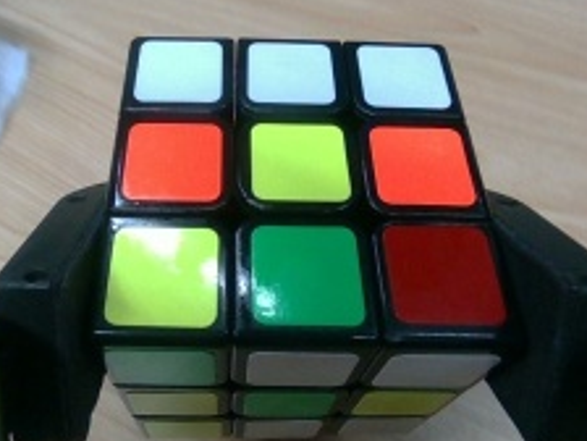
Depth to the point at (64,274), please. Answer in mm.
65
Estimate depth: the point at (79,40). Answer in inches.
9.1
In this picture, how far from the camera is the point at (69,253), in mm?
69
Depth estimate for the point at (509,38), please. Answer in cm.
22.8
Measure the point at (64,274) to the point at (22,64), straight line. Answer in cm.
19.1
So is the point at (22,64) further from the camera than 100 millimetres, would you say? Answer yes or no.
yes
